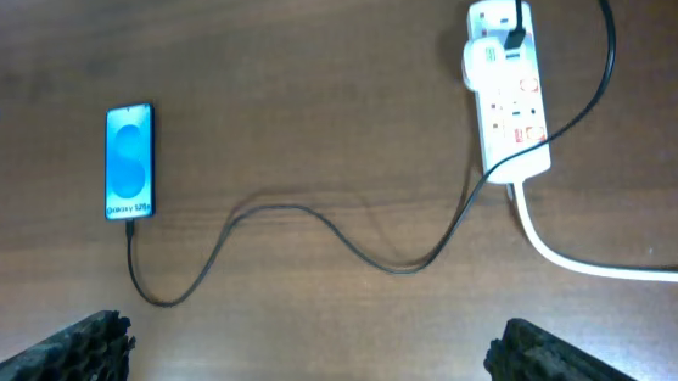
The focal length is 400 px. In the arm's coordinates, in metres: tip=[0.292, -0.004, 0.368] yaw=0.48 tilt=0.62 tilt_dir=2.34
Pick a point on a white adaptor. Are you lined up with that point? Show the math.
White adaptor: at (500, 71)
Going straight down, the gripper lands at: (381, 271)
Error right in the image ≈ 0.130 m
Error up in the image ≈ 0.206 m
Image right, in the arm's axes = (cos(yaw), sin(yaw)) = (cos(0.48), sin(0.48)) = (0.887, 0.462)
Image up, in the arm's axes = (-sin(yaw), cos(yaw)) = (-0.462, 0.887)
Move = error right * image right + error up * image up = 0.130 * (0.887, 0.462) + 0.206 * (-0.462, 0.887) = (0.020, 0.243) m
Target = tip + move = (0.292, -0.004) + (0.020, 0.243) = (0.312, 0.239) m
Length of the move = sqrt(0.020^2 + 0.243^2) = 0.244 m
Lined up (within 0.02 m)? 0.244 >= 0.02, so no
